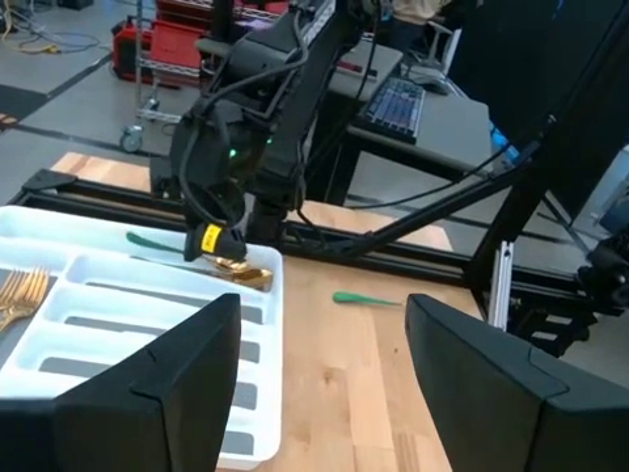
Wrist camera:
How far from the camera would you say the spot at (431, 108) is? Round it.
about 4 ft
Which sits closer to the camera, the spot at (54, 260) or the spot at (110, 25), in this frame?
the spot at (54, 260)
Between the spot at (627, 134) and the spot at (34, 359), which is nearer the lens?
the spot at (34, 359)
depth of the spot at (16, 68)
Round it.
about 10 ft
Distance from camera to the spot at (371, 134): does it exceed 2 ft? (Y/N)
Y
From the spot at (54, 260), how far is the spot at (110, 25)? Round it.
about 15 ft
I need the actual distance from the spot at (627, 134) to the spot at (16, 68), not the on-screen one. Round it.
about 14 ft
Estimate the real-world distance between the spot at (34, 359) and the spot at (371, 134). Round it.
about 3 ft
